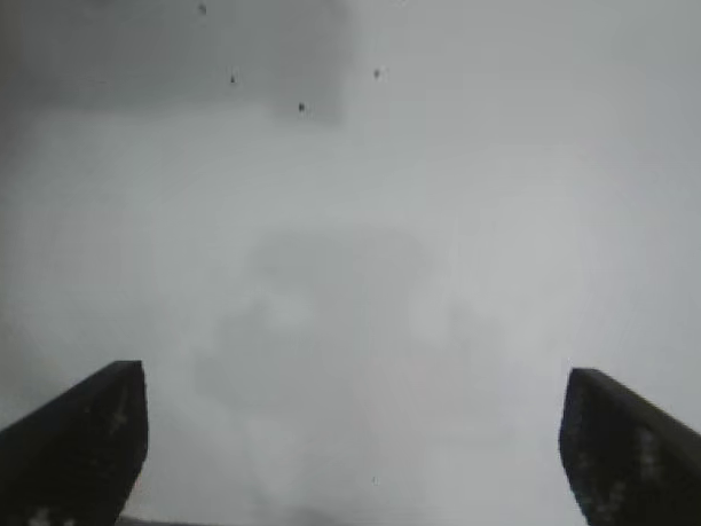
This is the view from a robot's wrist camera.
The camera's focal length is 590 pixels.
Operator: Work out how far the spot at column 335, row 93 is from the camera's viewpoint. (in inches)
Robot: around 10.4 inches
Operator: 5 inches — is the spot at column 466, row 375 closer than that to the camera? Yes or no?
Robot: no
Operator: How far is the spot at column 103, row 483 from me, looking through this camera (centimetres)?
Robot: around 10.4 centimetres
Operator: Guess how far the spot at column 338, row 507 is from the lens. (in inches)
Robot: around 13.1 inches
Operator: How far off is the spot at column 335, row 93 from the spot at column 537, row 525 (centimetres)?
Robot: around 25.4 centimetres
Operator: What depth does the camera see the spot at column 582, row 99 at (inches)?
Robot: around 10.2 inches
